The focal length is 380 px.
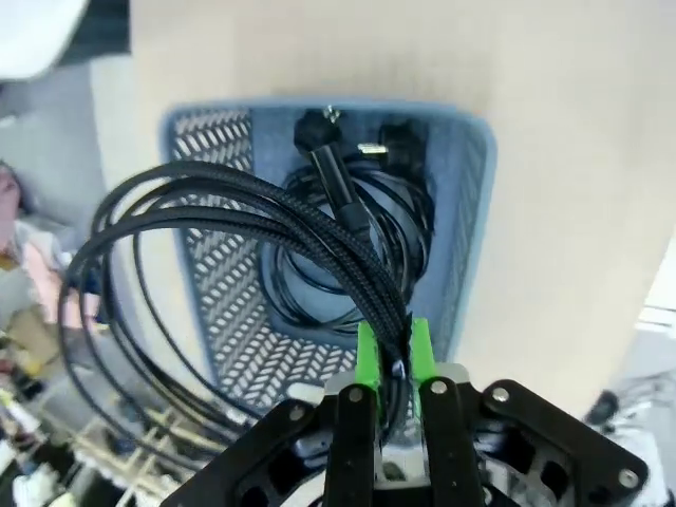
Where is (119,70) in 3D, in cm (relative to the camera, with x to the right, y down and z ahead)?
(-95.4, -82.2, 132.9)

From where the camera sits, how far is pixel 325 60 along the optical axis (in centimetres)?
30.9

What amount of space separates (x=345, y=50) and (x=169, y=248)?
332 millimetres

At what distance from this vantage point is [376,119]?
1.053 ft

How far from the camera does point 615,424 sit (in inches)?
54.10

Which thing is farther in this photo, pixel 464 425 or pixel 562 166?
pixel 562 166

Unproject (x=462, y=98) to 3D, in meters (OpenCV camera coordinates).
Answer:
(0.104, -0.136, 0.294)

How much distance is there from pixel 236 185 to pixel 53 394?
4.369 m

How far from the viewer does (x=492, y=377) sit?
0.424 m

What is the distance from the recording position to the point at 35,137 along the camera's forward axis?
1681mm

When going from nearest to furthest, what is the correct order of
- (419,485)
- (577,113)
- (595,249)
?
(419,485) < (577,113) < (595,249)

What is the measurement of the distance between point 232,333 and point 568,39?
428mm

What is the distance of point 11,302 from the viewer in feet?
7.396

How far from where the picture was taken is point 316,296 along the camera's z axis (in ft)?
1.411

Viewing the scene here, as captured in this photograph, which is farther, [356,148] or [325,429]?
[356,148]

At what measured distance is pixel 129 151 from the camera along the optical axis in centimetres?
151.2

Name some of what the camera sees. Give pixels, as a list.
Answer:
- coiled black cable (270, 211)

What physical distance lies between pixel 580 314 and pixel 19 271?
10.404 ft
